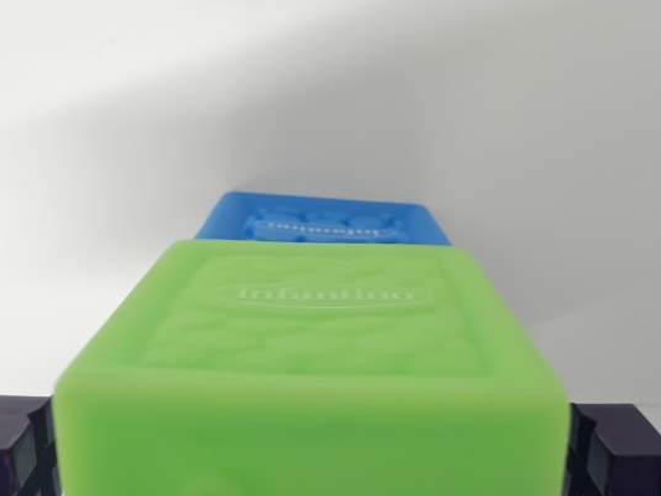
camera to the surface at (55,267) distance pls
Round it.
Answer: 7 inches
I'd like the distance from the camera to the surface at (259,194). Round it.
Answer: 6 inches
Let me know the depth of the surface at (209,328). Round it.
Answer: 3 inches
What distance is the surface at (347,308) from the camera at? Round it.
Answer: 3 inches
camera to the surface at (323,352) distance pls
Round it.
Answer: 3 inches
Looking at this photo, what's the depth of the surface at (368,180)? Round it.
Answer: 6 inches
